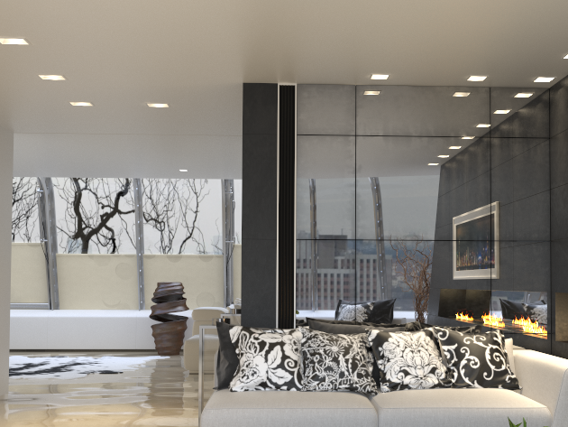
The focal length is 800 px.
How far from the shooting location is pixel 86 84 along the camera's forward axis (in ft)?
22.7

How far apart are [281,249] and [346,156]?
95 cm

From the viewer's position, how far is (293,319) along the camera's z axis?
21.7 feet

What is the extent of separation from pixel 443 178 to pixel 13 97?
393cm

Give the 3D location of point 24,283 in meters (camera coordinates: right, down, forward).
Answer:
(-4.65, 1.25, 14.53)

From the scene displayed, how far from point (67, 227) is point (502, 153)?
9.57m

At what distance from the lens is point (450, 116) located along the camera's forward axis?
22.2ft

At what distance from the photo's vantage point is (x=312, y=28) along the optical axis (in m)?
5.31

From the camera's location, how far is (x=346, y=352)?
5.77m

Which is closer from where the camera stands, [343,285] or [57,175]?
[343,285]

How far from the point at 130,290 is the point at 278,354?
9228 mm

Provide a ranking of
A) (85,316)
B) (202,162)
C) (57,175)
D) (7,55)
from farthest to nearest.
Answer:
1. (85,316)
2. (57,175)
3. (202,162)
4. (7,55)

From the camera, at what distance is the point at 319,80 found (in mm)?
6670

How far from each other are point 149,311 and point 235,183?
277 centimetres

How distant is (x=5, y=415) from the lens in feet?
24.2

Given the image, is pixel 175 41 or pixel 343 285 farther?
pixel 343 285

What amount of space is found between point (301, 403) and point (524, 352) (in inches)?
81.6

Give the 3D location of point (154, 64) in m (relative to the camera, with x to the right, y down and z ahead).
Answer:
(-0.99, -1.14, 6.25)

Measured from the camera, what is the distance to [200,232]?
14.4 metres

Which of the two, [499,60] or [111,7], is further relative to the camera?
[499,60]

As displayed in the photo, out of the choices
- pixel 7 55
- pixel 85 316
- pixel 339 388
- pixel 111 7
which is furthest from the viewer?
pixel 85 316

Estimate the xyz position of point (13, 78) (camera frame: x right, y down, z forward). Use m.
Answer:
(-2.22, -1.11, 6.73)

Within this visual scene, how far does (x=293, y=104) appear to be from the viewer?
6.77 metres
